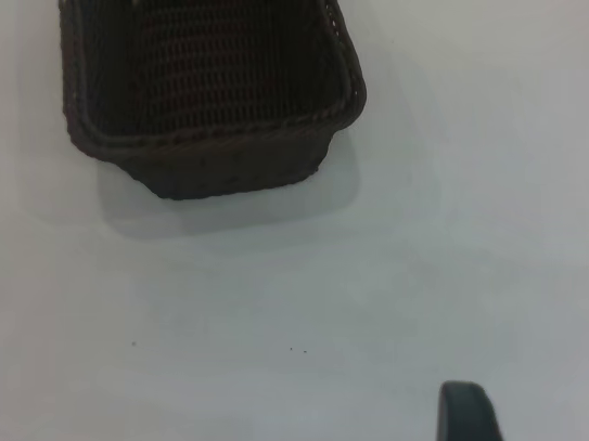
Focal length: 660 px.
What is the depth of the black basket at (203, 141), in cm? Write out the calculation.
Actual span ≈ 19.9 cm
Opposite edges: (63, 100), (366, 100)
Span in the image = 366 - 63 = 303 px
Distance from the camera = focal length * actual span / span in the image = 660 * 19.9 / 303 = 43.3 cm
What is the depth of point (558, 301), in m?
0.495
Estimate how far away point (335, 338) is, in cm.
46.8
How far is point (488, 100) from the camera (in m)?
0.597
